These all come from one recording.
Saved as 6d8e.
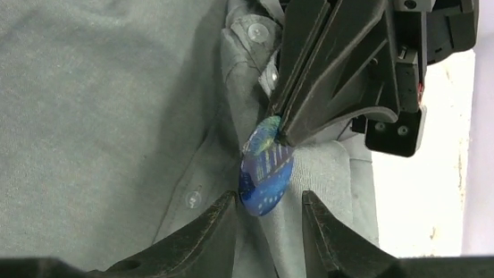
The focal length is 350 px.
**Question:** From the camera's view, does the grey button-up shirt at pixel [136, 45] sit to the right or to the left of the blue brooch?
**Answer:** left

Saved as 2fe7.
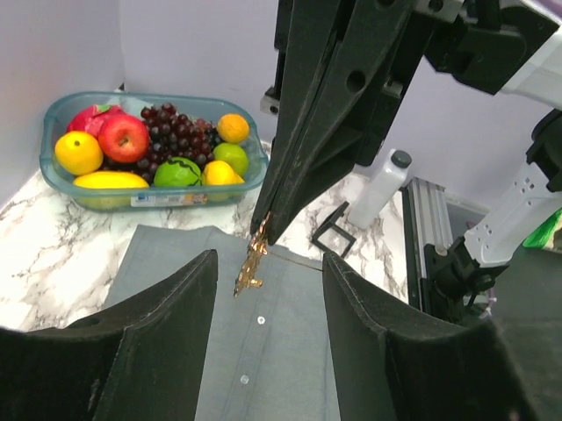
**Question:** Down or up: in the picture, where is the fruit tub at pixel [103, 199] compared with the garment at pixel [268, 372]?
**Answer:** up

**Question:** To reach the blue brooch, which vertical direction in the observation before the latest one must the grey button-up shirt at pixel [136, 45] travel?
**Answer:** down

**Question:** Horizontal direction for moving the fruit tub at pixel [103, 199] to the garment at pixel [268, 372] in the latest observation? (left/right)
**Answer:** right

